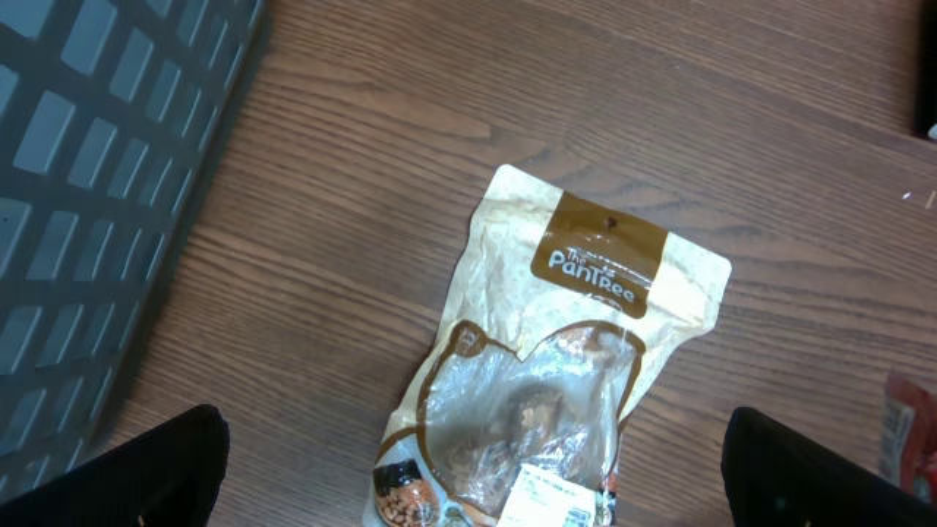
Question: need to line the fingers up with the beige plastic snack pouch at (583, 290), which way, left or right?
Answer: right

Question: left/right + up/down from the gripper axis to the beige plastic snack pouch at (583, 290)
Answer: 6.4 centimeters to the right / 5.8 centimeters down

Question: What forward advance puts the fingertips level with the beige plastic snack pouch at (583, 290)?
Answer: about 16.2 centimeters

